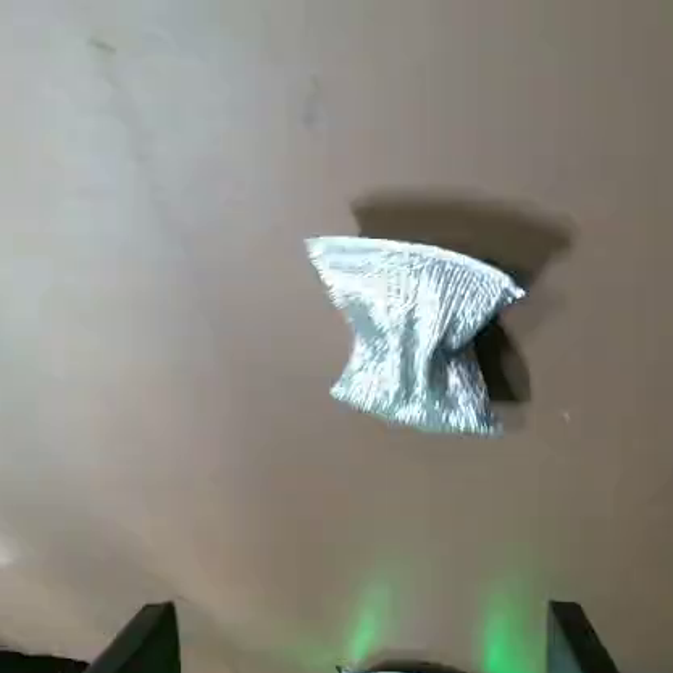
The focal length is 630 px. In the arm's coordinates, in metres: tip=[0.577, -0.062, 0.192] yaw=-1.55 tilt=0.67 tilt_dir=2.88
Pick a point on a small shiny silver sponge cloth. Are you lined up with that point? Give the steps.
Small shiny silver sponge cloth: at (417, 302)
Going straight down, the gripper lands at: (464, 256)
Gap right in the picture ≈ -0.022 m
Gap up in the picture ≈ -0.029 m
Picture right, in the arm's axes = (cos(yaw), sin(yaw)) = (cos(-1.55), sin(-1.55)) = (0.021, -1.000)
Picture up, in the arm's axes = (-sin(yaw), cos(yaw)) = (1.000, 0.021)
Move = gap right × picture right + gap up × picture up = -0.022 × (0.021, -1.000) + (-0.029) × (1.000, 0.021) = (-0.029, 0.021) m
Goal = tip + move = (0.577, -0.062) + (-0.029, 0.021) = (0.548, -0.041) m
Length of the move = √((-0.029)² + 0.021²) = 0.036 m
Lined up (within 0.02 m)? 0.036 ≥ 0.02, so no
